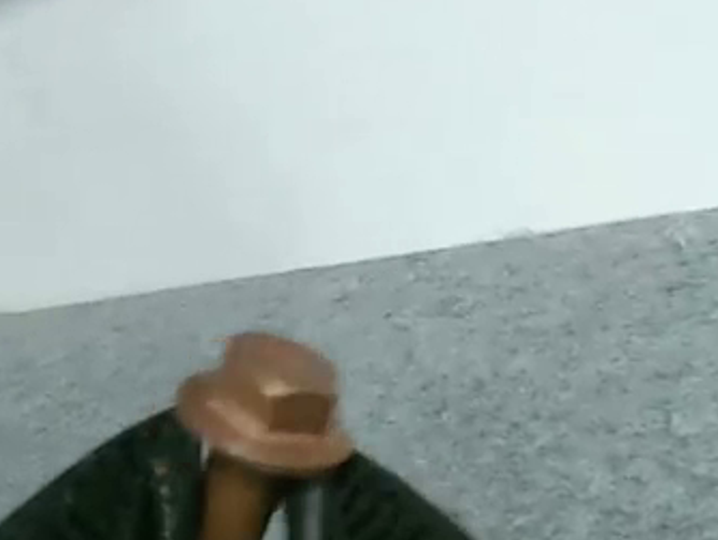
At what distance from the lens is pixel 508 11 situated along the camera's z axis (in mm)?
456

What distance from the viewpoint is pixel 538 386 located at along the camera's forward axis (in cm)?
39.4

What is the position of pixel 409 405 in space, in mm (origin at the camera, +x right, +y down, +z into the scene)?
(21, 57, 414)

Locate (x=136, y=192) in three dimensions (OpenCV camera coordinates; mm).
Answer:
(-140, -49, 601)

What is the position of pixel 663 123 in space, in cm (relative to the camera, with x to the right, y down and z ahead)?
(14.0, -6.8, 46.0)

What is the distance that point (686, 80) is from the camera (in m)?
0.45

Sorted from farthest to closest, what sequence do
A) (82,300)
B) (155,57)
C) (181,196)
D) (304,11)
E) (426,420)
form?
(82,300), (181,196), (155,57), (304,11), (426,420)

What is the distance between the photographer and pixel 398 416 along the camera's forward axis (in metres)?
0.41

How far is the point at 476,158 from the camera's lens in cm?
50.4

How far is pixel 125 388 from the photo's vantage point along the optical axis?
0.53m

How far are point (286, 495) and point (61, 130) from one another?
0.53m

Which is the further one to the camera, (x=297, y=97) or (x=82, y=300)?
(x=82, y=300)

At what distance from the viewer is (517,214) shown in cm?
51.4

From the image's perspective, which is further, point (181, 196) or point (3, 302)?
point (3, 302)

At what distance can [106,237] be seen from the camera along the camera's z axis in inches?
24.91

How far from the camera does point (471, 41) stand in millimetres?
470

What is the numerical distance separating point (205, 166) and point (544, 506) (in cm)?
31.6

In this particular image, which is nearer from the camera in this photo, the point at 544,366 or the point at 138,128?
the point at 544,366

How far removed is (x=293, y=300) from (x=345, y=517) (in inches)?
17.41

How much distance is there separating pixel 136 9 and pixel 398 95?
156mm

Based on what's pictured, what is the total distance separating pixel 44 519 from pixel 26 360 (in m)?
0.55

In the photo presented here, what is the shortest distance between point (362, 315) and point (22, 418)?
0.21 m

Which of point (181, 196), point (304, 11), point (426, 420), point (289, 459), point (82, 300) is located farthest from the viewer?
point (82, 300)
